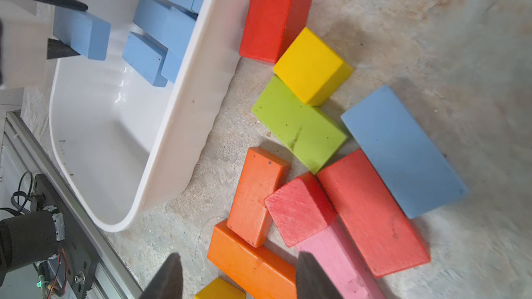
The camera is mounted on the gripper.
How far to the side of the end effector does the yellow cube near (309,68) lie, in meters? Right: 0.039 meters
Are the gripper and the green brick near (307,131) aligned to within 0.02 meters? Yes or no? No
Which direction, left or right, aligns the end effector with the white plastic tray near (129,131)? Left
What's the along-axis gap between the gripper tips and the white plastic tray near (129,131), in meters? 0.190 meters
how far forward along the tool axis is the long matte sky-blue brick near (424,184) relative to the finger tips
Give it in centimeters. 4.1 centimeters
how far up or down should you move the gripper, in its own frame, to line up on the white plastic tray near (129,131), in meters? Down: 0.055 meters
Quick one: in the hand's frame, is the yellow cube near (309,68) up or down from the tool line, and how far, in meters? Up: 0.046 meters
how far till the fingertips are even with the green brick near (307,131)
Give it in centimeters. 8.0 centimeters
